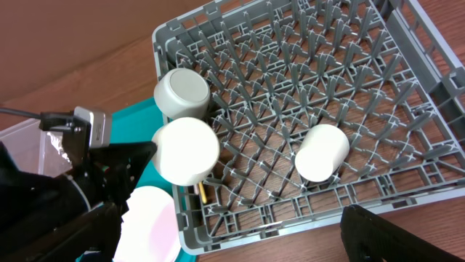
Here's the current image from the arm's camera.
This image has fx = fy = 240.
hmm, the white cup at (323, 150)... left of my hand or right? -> right
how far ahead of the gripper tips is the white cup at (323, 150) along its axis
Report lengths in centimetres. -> 22.8
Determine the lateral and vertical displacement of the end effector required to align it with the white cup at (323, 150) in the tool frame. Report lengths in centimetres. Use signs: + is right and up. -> 13.4, -9.8
